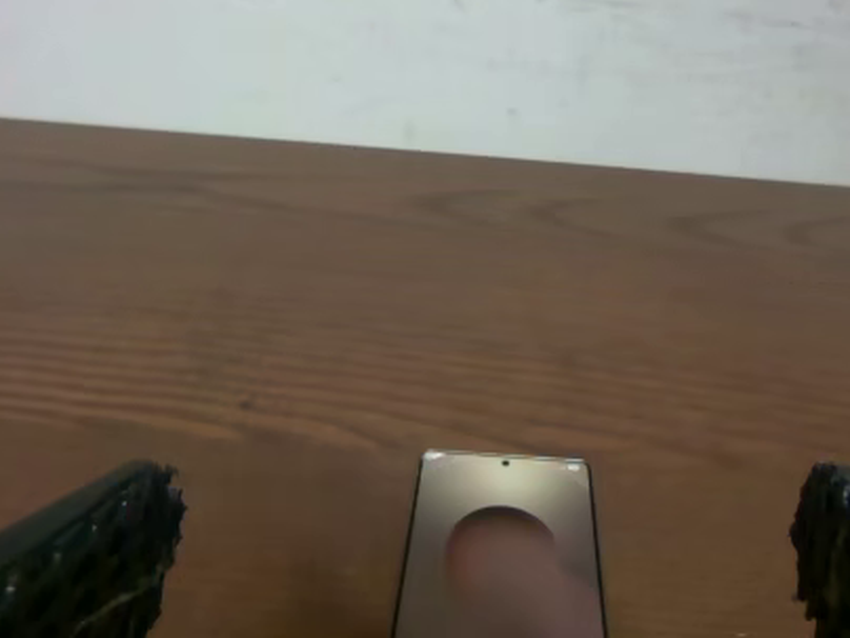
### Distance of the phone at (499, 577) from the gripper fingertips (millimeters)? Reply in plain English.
The phone at (499, 577) is located 197 mm from the end effector's fingertips.

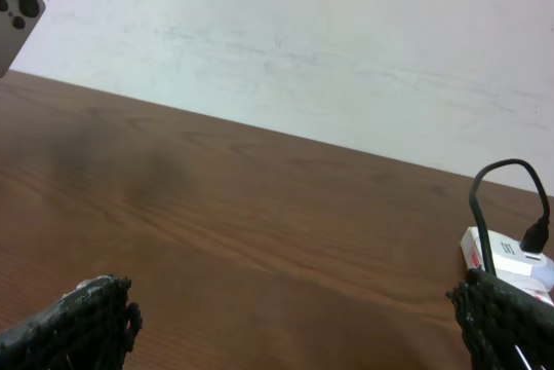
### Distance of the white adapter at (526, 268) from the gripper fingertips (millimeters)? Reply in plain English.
The white adapter at (526, 268) is located 313 mm from the end effector's fingertips.

